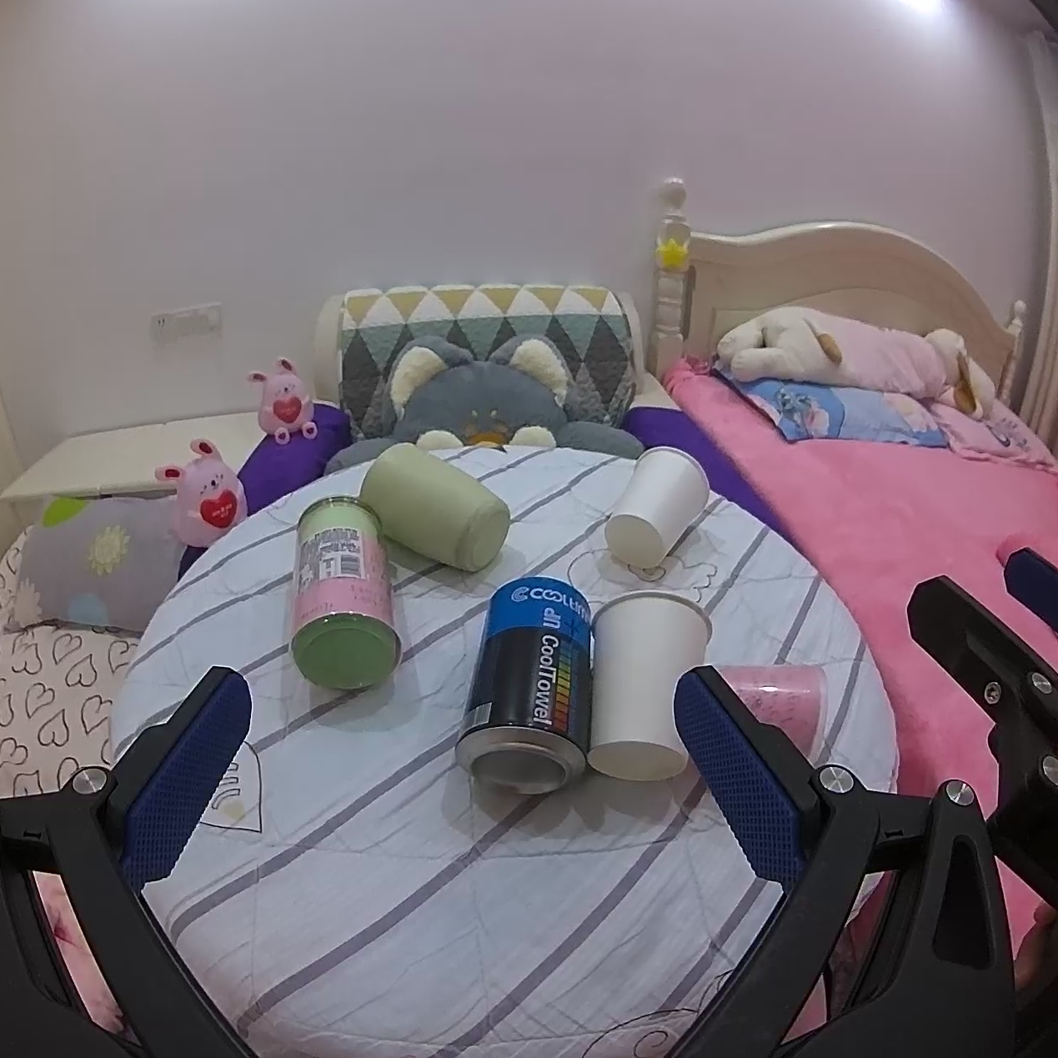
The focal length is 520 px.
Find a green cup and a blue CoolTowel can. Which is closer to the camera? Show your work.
Green cup: at (433, 517), depth ≈ 38.0 cm
Blue CoolTowel can: at (534, 692), depth ≈ 23.1 cm
Comparison: 23.1 < 38.0
Closer to the camera: blue CoolTowel can
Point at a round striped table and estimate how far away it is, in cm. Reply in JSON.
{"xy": [388, 892], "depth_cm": 19.5}
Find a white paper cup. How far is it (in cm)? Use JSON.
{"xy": [646, 684], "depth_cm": 23.6}
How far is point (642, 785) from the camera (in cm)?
23.8
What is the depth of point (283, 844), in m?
0.213
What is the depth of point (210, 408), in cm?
136.3
